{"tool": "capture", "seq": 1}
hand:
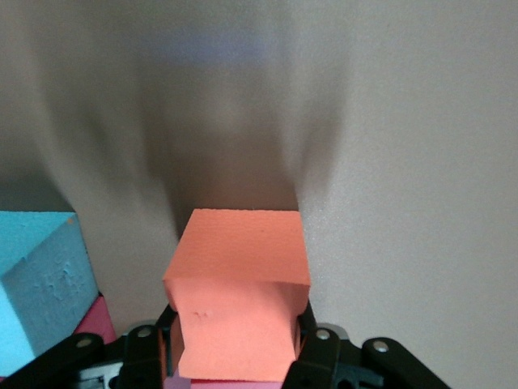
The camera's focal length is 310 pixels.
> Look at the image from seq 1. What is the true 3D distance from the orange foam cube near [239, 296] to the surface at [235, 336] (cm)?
2.3 centimetres
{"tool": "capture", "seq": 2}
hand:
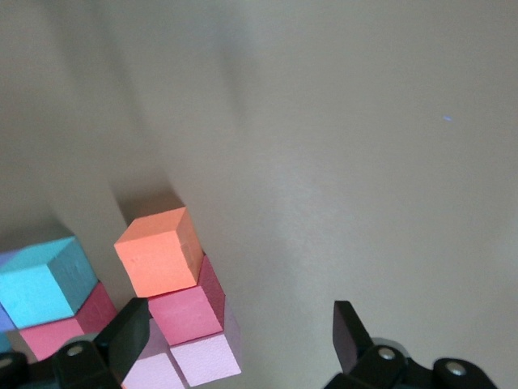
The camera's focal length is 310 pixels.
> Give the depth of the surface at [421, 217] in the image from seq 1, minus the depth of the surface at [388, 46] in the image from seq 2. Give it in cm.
-11.8 centimetres
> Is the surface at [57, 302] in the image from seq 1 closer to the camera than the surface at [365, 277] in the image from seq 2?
yes
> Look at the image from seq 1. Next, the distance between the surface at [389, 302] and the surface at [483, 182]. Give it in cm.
9.2 centimetres
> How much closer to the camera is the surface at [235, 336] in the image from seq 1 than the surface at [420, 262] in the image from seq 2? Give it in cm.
24.5 centimetres
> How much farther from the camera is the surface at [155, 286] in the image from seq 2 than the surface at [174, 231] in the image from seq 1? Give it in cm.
11.2 centimetres
